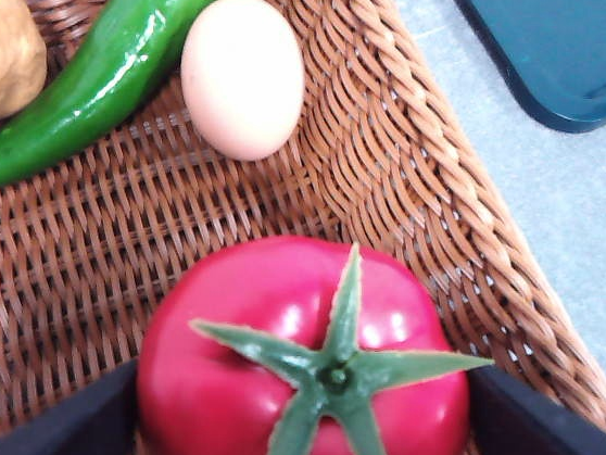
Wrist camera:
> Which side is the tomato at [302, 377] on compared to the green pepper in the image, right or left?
Right.
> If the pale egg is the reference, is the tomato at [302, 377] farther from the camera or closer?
Closer.
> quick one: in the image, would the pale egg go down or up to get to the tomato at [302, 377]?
Down.
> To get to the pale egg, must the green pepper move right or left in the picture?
Right.
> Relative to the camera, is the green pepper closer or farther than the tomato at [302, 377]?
Farther.
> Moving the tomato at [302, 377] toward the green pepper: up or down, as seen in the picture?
Up.
